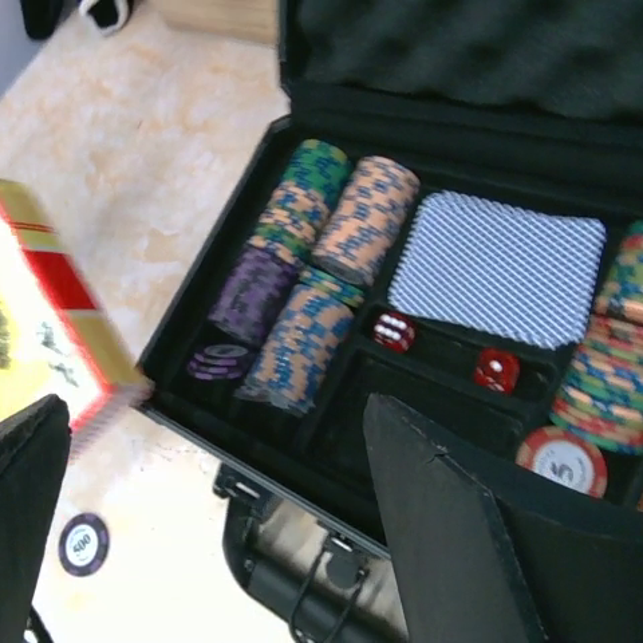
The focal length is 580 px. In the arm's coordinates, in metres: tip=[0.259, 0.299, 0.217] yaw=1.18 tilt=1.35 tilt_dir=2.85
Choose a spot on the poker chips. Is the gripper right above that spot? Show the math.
Poker chips: pixel (334, 288)
Going straight down, the gripper lands at: (382, 511)
Error right in the picture ≈ -0.004 m
Error up in the picture ≈ 0.114 m
Picture right, in the arm's axes = (cos(yaw), sin(yaw)) = (cos(1.18), sin(1.18)) = (0.381, 0.925)
Picture up, in the arm's axes = (-sin(yaw), cos(yaw)) = (-0.925, 0.381)
Move = error right × picture right + error up × picture up = -0.004 × (0.381, 0.925) + 0.114 × (-0.925, 0.381) = (-0.107, 0.040) m
Target = tip + move = (0.259, 0.299) + (-0.107, 0.040) = (0.152, 0.339) m
Length of the move = √((-0.107)² + 0.040²) = 0.114 m
Lined up (within 0.02 m)? 0.114 ≥ 0.02, so no
